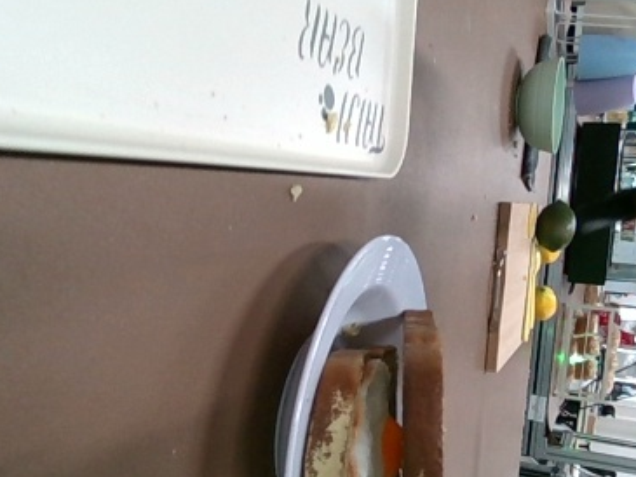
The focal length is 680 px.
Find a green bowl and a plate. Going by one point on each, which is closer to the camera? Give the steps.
Green bowl: at (542, 89), depth ~ 92.1 cm
Plate: at (378, 284), depth ~ 39.7 cm
Comparison: 39.7 < 92.1
Answer: plate
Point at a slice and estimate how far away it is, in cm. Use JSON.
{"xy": [422, 356], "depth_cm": 32.2}
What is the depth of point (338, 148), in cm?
38.6
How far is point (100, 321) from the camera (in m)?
0.22
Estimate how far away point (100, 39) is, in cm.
20.3
